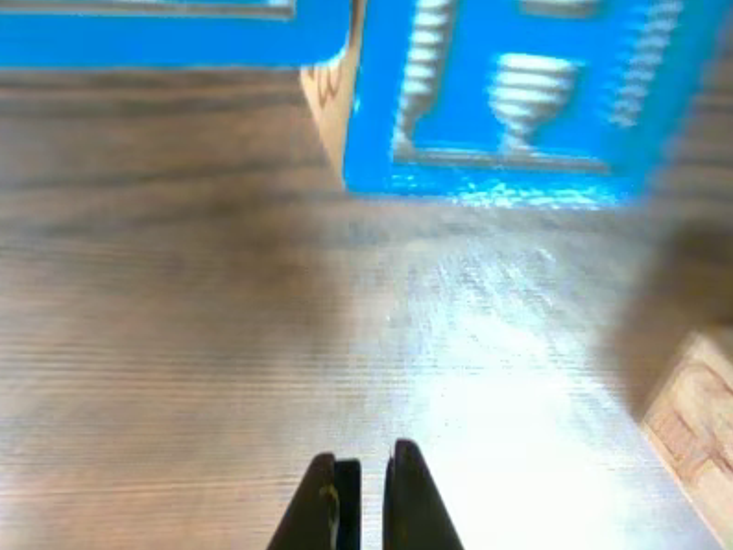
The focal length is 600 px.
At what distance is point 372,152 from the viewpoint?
50mm

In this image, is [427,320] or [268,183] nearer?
[268,183]

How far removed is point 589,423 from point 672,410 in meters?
0.018

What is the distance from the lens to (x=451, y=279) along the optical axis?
0.103m

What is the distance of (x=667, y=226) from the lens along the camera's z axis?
10.6 cm

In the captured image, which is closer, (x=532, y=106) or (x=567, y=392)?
(x=532, y=106)

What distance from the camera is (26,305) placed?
0.295 feet

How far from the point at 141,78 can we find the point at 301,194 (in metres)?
0.027

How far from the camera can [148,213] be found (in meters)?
0.085

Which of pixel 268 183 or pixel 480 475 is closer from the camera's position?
pixel 268 183

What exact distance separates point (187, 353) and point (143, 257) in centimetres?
2.0

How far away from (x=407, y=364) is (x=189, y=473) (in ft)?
0.160

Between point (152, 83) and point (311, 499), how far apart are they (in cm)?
5.6

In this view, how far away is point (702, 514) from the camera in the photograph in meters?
0.114

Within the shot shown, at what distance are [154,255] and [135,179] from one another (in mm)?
13

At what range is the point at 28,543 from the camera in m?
0.121

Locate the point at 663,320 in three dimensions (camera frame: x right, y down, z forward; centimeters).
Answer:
(5.9, 0.9, 11.9)

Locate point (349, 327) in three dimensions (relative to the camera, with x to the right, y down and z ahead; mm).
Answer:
(-3, 9, 105)

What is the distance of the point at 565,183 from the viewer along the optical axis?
2.20 inches

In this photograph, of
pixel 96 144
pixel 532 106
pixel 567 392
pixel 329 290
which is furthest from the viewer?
pixel 567 392

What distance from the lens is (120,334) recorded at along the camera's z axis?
96 millimetres

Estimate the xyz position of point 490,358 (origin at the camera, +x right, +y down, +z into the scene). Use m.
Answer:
(0.024, 0.016, 0.116)

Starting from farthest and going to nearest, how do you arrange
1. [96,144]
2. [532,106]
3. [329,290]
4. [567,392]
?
[567,392] → [329,290] → [96,144] → [532,106]
